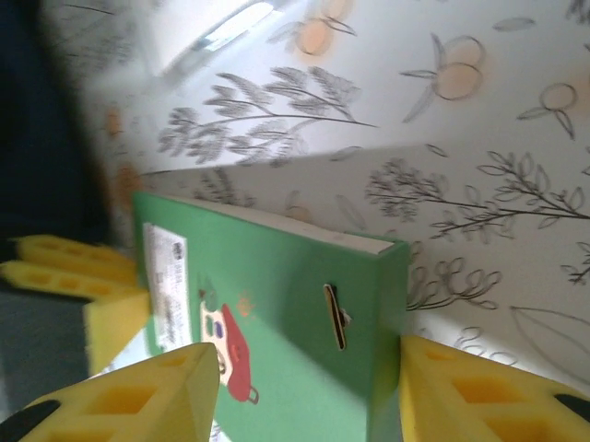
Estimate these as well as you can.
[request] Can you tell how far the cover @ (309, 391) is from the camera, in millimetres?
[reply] Roughly 96 millimetres from the viewpoint.
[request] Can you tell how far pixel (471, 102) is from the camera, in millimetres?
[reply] Roughly 90 millimetres from the viewpoint.
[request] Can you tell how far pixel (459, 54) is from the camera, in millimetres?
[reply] Roughly 89 millimetres from the viewpoint.
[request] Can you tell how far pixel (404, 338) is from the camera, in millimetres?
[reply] Roughly 88 millimetres from the viewpoint.
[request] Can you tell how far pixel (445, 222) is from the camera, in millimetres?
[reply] Roughly 99 millimetres from the viewpoint.
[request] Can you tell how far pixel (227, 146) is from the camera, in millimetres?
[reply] Roughly 146 millimetres from the viewpoint.
